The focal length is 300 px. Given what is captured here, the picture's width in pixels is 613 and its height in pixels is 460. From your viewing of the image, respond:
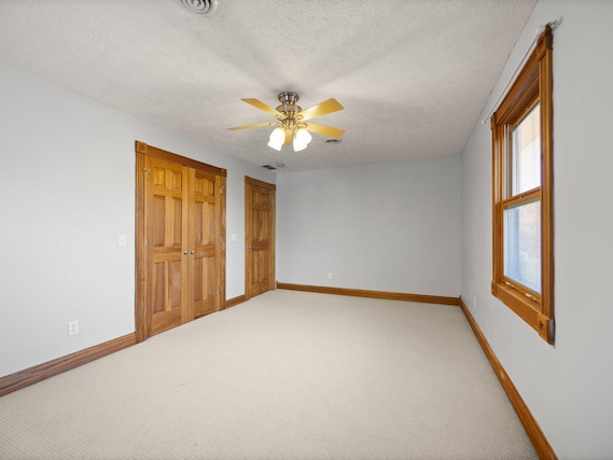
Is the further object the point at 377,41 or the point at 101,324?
the point at 101,324

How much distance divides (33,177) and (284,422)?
8.77 ft

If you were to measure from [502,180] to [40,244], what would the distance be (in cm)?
386

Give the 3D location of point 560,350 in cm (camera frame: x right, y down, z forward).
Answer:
(117, 56, 141)

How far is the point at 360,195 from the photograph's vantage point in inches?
217

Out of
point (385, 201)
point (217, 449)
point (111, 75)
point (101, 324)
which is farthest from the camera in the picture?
point (385, 201)

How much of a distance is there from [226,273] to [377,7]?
391 cm

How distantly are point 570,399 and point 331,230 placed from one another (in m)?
4.54

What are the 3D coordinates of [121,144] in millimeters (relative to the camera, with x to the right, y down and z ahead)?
(-1938, -890, 3014)

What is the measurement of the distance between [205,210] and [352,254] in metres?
2.80

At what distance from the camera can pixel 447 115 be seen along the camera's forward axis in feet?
10.5

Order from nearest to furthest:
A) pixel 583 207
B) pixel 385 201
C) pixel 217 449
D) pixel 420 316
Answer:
pixel 583 207
pixel 217 449
pixel 420 316
pixel 385 201

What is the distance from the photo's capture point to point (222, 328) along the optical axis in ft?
12.0

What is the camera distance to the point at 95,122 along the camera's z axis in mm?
2766

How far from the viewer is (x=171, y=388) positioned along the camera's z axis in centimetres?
222

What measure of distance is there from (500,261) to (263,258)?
4.00 m

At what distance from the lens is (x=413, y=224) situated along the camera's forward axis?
5.17m

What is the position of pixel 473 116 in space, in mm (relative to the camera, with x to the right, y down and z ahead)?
(1795, -1221, 3250)

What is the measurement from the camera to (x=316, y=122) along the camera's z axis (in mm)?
3326

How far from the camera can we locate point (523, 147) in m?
2.25

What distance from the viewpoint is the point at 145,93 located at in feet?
8.54

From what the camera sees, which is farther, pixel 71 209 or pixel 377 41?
pixel 71 209

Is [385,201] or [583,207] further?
[385,201]
